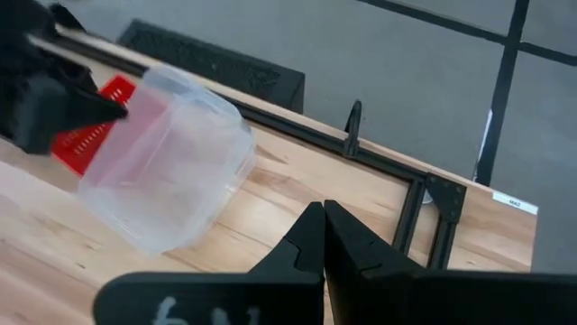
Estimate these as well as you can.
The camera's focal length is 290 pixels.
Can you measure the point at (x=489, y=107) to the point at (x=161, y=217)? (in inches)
63.5
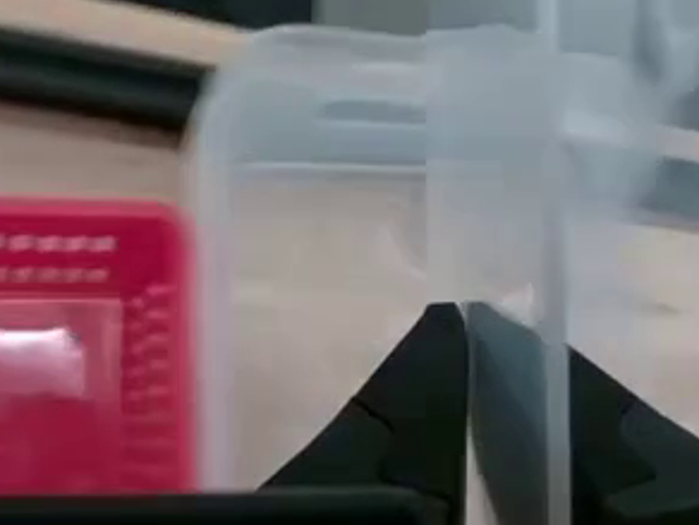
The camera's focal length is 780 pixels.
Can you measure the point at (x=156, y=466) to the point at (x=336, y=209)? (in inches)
4.6
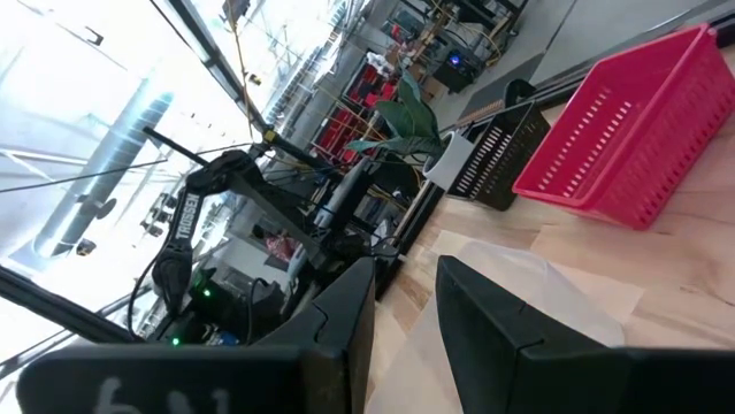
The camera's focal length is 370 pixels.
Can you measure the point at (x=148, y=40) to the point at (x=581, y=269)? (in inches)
150.3
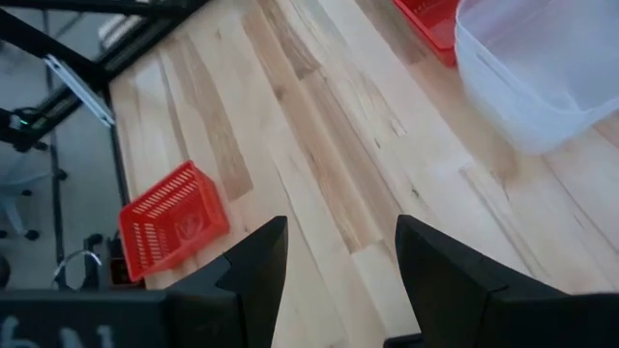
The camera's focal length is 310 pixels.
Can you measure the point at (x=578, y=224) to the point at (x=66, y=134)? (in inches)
118.5
